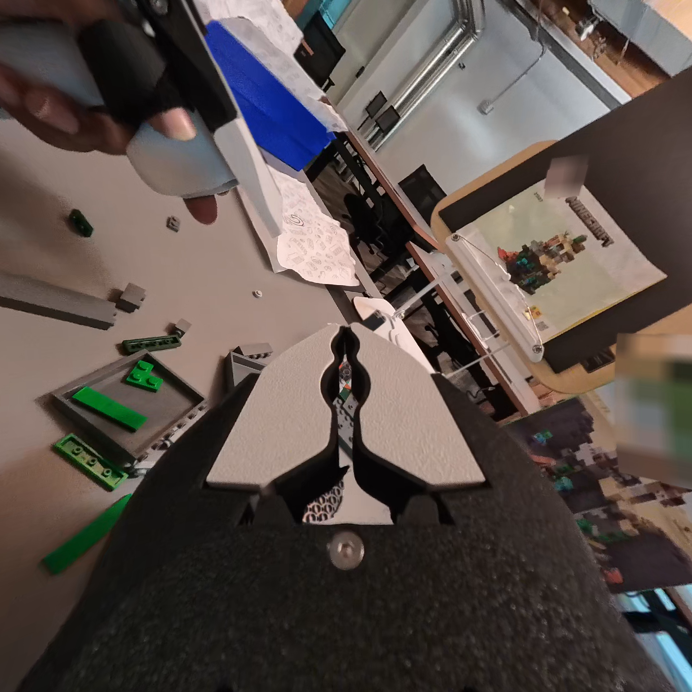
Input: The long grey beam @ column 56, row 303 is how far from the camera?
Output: ~15.1 centimeters
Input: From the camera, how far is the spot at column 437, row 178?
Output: ~433.7 centimeters
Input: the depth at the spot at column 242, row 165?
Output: ~13.8 centimeters
